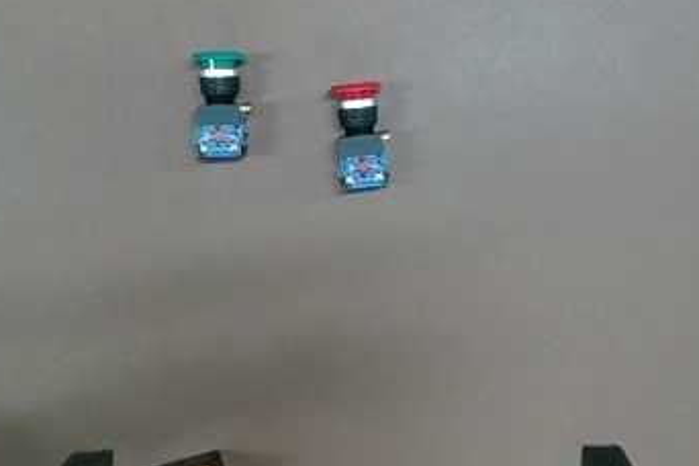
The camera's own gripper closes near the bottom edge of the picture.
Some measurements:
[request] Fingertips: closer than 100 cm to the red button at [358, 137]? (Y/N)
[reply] Y
